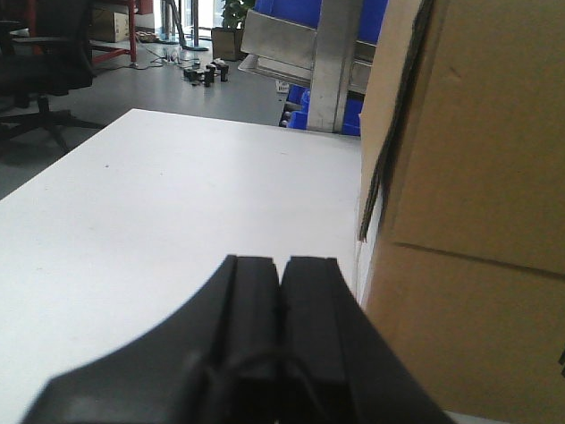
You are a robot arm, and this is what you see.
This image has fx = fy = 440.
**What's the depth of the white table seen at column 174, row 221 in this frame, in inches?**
The camera is 18.9 inches from the white table seen at column 174, row 221.

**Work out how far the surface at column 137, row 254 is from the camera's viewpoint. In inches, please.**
I'd estimate 16.5 inches.

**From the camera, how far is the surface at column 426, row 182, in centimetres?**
It's roughly 22.9 centimetres from the lens.

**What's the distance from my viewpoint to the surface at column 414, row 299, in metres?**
It's roughly 0.266 metres from the lens.

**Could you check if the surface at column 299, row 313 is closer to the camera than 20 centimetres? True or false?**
true

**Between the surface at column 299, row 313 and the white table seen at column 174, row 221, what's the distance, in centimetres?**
About 41.1 centimetres.

